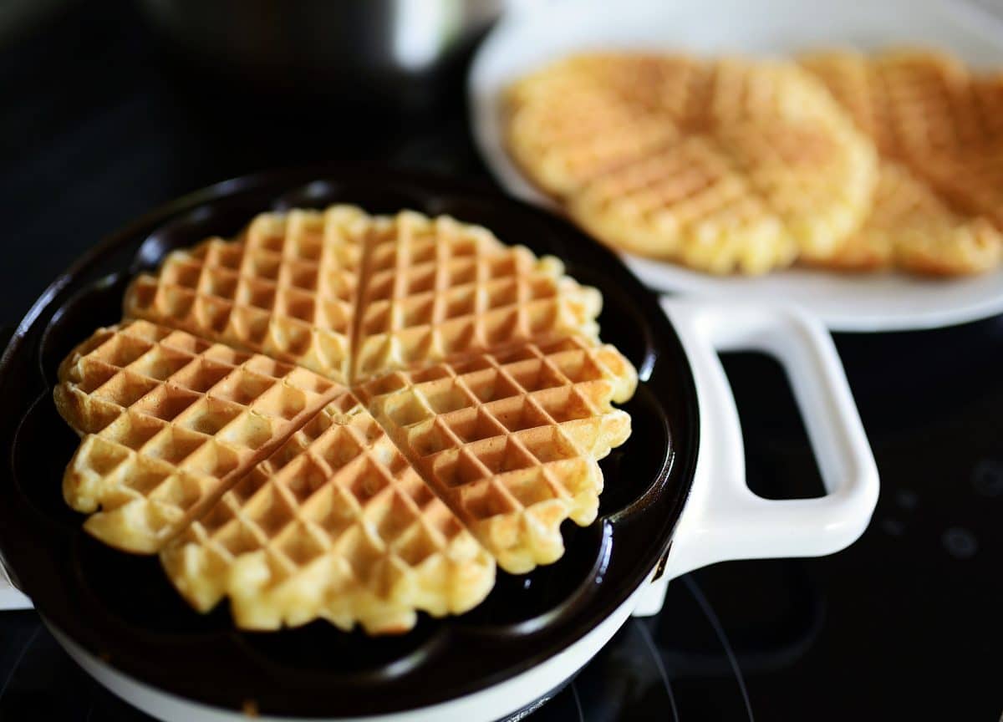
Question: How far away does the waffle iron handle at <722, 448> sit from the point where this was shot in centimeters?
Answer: 43.6

